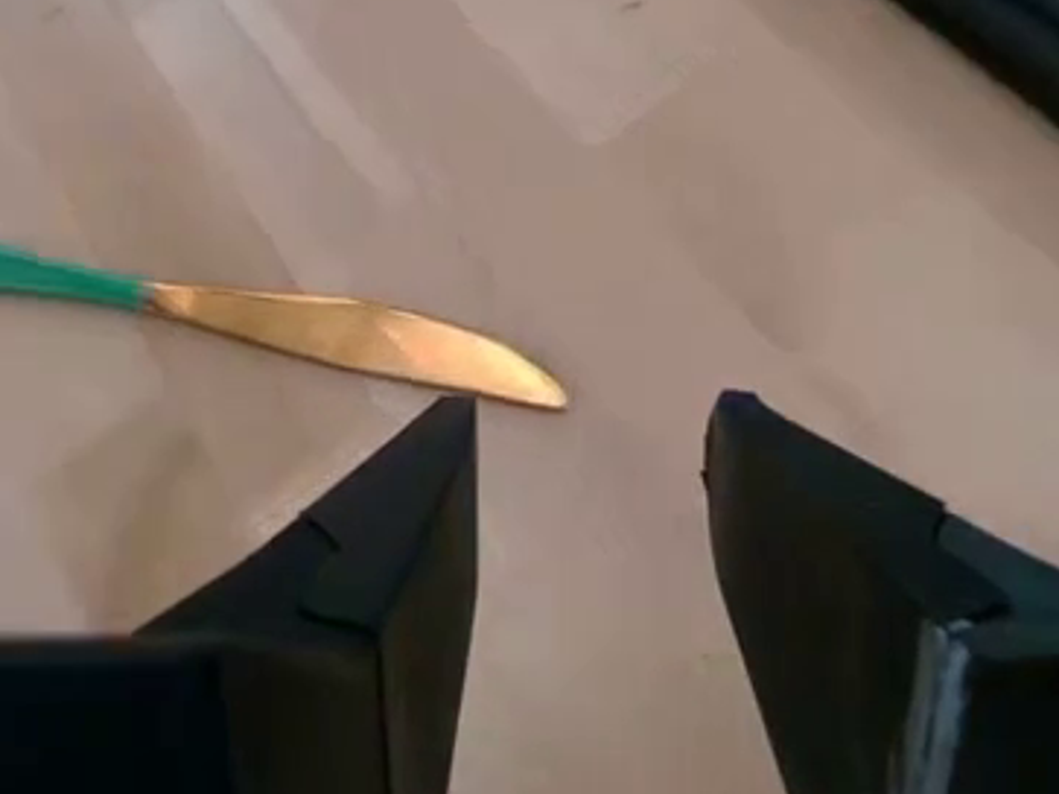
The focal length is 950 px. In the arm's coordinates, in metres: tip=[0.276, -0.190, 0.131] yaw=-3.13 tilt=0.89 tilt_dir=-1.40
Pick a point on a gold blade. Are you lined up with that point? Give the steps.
Gold blade: pixel (366, 337)
Spot straight below the gripper: (650, 642)
Error right in the image ~ -0.073 m
Error up in the image ~ 0.082 m
Image right, in the arm's axes = (cos(yaw), sin(yaw)) = (cos(-3.13), sin(-3.13)) = (-1.000, -0.012)
Image up, in the arm's axes = (-sin(yaw), cos(yaw)) = (0.012, -1.000)
Move = error right * image right + error up * image up = -0.073 * (-1.000, -0.012) + 0.082 * (0.012, -1.000) = (0.074, -0.081) m
Target = tip + move = (0.276, -0.190) + (0.074, -0.081) = (0.350, -0.271) m
Length of the move = sqrt(0.074**2 + (-0.081)**2) = 0.110 m
Lined up (within 0.02 m)? 0.110 >= 0.02, so no
